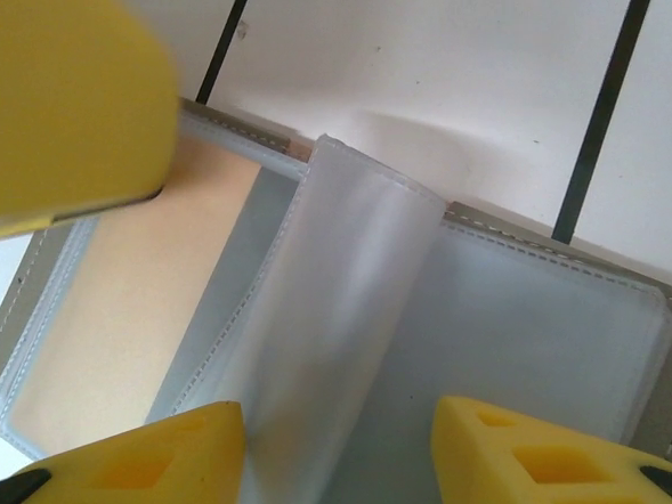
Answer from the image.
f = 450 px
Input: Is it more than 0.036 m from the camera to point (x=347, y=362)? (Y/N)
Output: Y
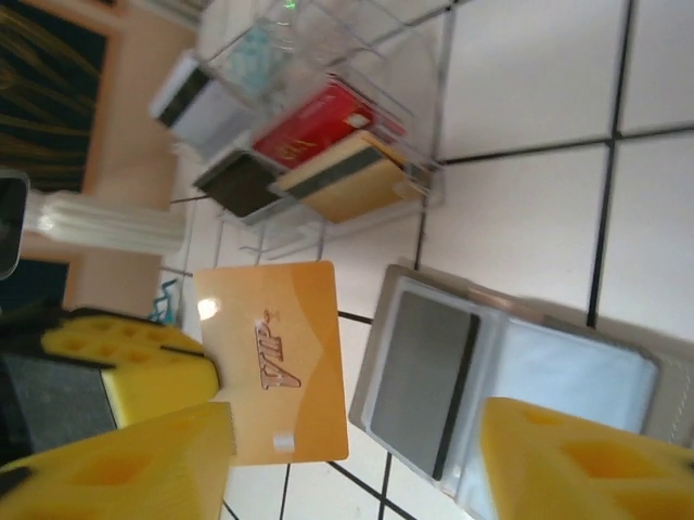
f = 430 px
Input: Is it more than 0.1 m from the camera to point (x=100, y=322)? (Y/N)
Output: Y
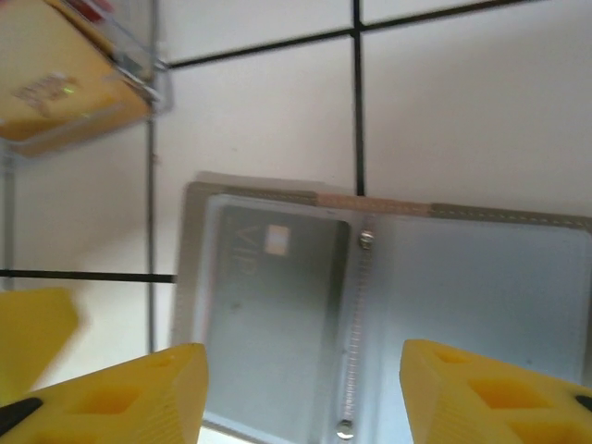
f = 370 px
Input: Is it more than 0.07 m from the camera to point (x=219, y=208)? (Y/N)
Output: Y
